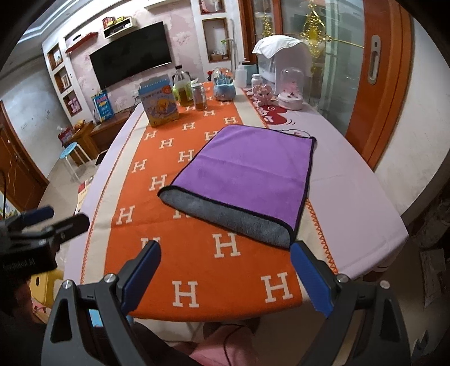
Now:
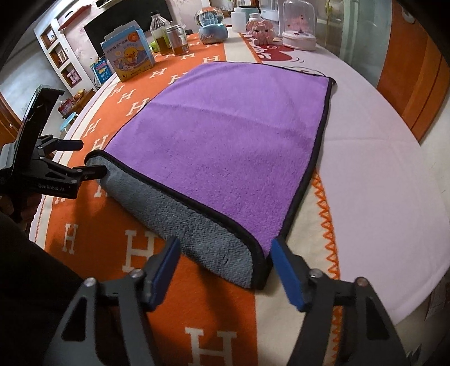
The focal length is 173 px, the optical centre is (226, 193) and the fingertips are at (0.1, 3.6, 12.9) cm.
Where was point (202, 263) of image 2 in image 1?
[267, 239]
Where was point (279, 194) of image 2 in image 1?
[293, 208]
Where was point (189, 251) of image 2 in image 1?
[260, 235]
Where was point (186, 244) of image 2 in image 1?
[258, 232]
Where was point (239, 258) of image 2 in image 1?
[283, 234]
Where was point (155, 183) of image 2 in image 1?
[233, 206]
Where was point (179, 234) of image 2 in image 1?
[254, 229]
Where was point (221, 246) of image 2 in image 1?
[275, 230]
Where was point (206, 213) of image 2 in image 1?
[265, 218]
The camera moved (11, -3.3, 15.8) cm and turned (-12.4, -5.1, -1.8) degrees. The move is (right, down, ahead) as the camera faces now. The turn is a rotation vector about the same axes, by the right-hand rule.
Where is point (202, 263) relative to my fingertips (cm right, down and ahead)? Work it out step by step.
Same point in image 1: (267, 239)
Lens distortion: small
Corrected for the turn = (267, 239) rotated by (12.4, 5.1, 1.8) degrees = (281, 203)
Disparity in x = 281 - 202 = 79 px
Pixels from centre = 281 - 226 = 55 px
Depth = (focal length * move right - pixels from centre * move ahead) / disparity = (173 * 11 - 55 * 15.8) / 79 = (1903 - 869) / 79 = 1034 / 79 = 13.1 cm
Right of the camera ~ -1.9 cm
Down from the camera ~ 5.6 cm
From the fingertips = (right, down, depth) - fingertips = (-1.9, 5.6, 13.1) - (0.1, 3.6, 12.9) = (-2.0, 2.0, 0.2) cm
Between the fingers? no
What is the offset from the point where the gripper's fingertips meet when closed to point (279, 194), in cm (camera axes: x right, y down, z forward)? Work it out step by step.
Same point in image 1: (293, 208)
Lens distortion: too large to triangulate
Depth by eye ~ 14.6 cm
Right of the camera ~ 4.7 cm
Down from the camera ~ 0.1 cm
From the fingertips = (right, down, depth) - fingertips = (4.7, 0.1, 14.6) - (0.1, 3.6, 12.9) = (4.6, -3.5, 1.7) cm
Between the fingers? no
